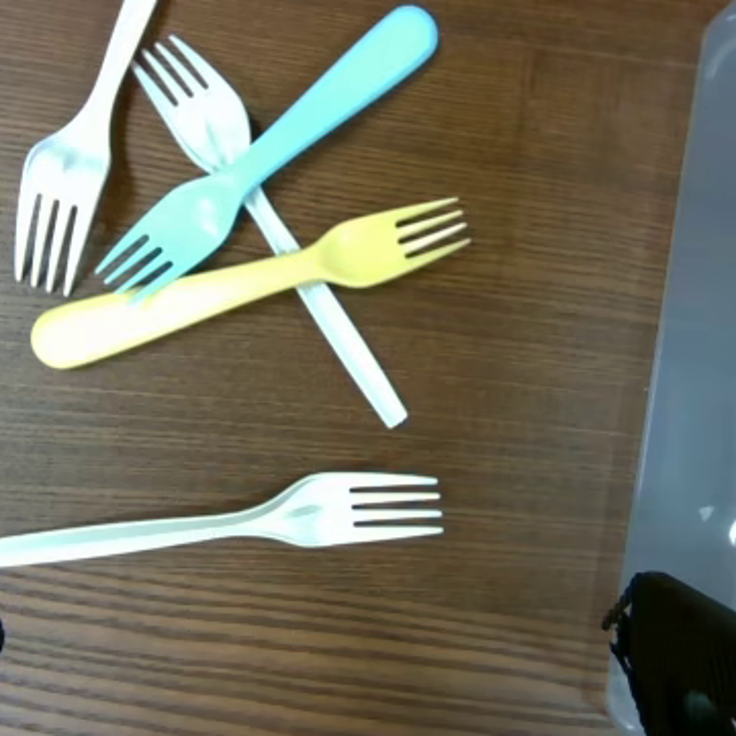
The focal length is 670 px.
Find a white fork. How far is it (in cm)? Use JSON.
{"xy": [311, 518], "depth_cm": 24.1}
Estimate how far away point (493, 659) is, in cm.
24.9
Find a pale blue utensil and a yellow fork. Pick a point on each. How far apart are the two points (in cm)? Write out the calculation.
Pale blue utensil: at (180, 234), depth ≈ 23.1 cm
Yellow fork: at (95, 328), depth ≈ 23.3 cm
Offset across the image ≈ 4.5 cm
Depth offset = 23.3 - 23.1 = 0.2 cm
Straight-line distance = sqrt(offset across the image^2 + depth offset^2) = sqrt(4.5^2 + 0.2^2) = 4.5 cm
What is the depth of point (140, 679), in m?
0.236
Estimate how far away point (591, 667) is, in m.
0.253
